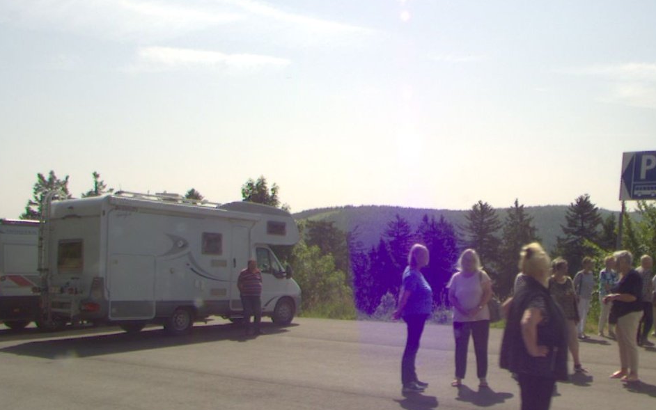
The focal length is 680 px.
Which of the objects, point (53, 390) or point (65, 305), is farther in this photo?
point (65, 305)

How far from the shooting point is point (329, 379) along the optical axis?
9364 mm

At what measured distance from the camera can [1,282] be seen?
16197 millimetres

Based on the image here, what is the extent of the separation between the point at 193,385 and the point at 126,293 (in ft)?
19.6

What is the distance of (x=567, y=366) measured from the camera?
4.61 m

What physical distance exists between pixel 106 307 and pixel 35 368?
3260 millimetres

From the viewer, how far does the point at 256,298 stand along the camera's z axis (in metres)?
15.5

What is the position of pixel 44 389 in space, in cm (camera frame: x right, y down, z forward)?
(-350, 223, 886)

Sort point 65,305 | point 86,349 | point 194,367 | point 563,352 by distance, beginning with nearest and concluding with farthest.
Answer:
point 563,352
point 194,367
point 86,349
point 65,305

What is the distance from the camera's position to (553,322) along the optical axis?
15.2ft

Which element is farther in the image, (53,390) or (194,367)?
(194,367)

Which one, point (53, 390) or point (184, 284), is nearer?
point (53, 390)

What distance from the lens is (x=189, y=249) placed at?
618 inches

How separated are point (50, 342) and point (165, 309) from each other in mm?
2297

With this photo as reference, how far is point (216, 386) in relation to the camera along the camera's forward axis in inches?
349

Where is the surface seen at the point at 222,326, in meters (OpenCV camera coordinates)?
(-2.70, 3.04, 17.96)

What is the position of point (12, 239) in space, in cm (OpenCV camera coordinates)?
(-709, 82, 1650)

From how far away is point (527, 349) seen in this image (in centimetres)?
468

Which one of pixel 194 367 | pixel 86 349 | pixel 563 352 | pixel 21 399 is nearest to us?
pixel 563 352

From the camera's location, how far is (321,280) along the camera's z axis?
33.2 m

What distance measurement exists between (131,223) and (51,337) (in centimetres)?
323

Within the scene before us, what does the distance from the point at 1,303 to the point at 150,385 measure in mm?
8849

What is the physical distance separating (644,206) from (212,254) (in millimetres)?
11816
